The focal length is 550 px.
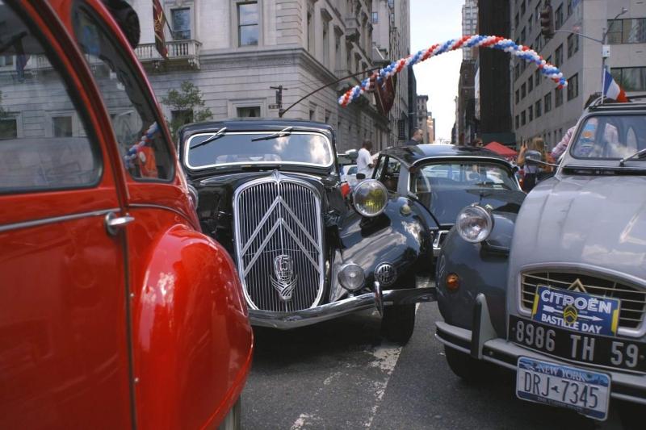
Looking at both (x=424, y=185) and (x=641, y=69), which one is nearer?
(x=424, y=185)

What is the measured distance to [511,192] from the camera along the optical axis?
23.6 feet

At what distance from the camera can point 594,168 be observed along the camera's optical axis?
3.79 m

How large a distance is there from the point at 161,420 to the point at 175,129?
76.2 ft

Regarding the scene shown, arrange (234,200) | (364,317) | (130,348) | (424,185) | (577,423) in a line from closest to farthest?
(130,348), (577,423), (234,200), (364,317), (424,185)

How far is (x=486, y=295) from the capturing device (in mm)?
2988

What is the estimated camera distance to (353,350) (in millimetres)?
4375

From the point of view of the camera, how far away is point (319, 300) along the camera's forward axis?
13.1ft

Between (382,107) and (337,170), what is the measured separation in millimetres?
24983

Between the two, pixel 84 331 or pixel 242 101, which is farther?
pixel 242 101

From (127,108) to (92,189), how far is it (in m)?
0.50

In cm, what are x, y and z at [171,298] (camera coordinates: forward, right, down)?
(167, -46, 25)

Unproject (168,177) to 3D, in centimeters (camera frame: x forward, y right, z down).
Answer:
(212, -59, -14)

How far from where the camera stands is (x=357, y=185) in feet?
15.2

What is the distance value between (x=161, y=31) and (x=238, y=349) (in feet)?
60.8

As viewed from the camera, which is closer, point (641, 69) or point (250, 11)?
point (250, 11)

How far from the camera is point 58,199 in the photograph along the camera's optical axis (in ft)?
4.43

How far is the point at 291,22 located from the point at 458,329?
1062 inches

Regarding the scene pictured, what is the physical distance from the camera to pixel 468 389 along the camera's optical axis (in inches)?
141

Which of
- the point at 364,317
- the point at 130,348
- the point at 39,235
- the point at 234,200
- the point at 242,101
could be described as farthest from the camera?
the point at 242,101

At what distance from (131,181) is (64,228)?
0.43 meters

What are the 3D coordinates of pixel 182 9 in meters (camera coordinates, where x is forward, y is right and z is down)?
(28.67, -7.26, -10.67)

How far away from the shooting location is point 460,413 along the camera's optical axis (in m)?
3.24
